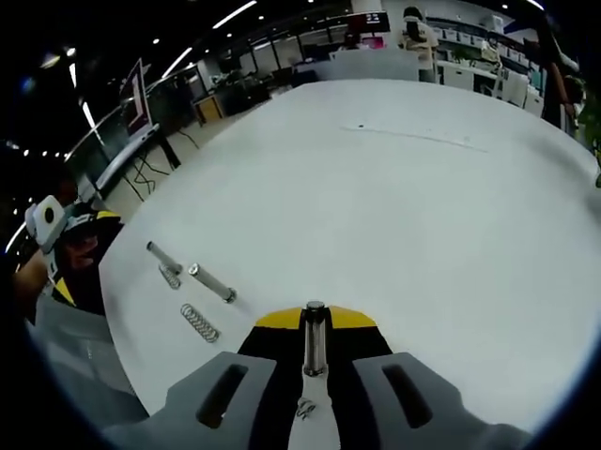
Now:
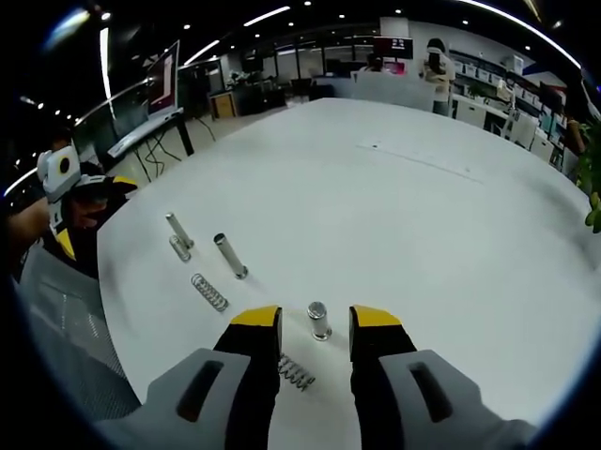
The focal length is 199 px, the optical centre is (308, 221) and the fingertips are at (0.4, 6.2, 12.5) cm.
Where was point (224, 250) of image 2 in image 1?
[204, 280]
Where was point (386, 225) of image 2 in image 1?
[384, 215]
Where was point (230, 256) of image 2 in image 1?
[212, 283]
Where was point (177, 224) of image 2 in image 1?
[161, 252]
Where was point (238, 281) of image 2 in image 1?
[227, 306]
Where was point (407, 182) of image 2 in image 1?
[403, 161]
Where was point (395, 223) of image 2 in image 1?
[395, 212]
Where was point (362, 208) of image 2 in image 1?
[355, 200]
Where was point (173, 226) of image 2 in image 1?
[156, 255]
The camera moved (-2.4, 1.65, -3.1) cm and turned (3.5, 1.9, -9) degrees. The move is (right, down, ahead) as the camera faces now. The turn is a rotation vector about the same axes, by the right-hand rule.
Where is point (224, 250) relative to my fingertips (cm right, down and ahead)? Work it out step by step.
In image 1: (204, 280)
Lens distortion: too large to triangulate
Estimated depth ≈ 16.8 cm
Right of the camera ≈ -7.5 cm
Down from the camera ≈ 2.6 cm
From the fingertips = (right, down, depth) - fingertips = (-7.5, 2.6, 16.8) - (0.4, 6.2, 12.5) = (-7.9, -3.6, 4.3) cm
Between the fingers? no
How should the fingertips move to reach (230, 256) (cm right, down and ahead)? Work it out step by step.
In image 1: (212, 283)
Lens distortion: too large to triangulate
Estimated depth ≈ 17.6 cm
Right of the camera ≈ -7.3 cm
Down from the camera ≈ 3.3 cm
From the fingertips = (right, down, depth) - fingertips = (-7.3, 3.3, 17.6) - (0.4, 6.2, 12.5) = (-7.7, -2.9, 5.1) cm
Between the fingers? no
